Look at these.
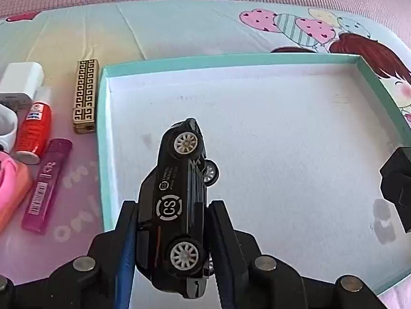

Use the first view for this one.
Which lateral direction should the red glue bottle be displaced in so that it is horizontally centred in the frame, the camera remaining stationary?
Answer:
right
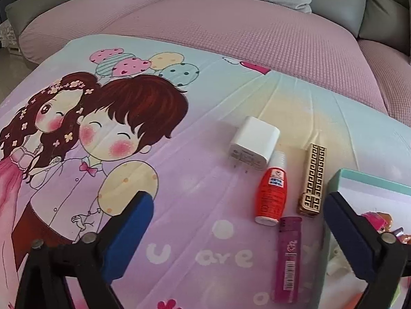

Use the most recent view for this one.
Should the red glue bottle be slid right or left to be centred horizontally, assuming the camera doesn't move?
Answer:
left
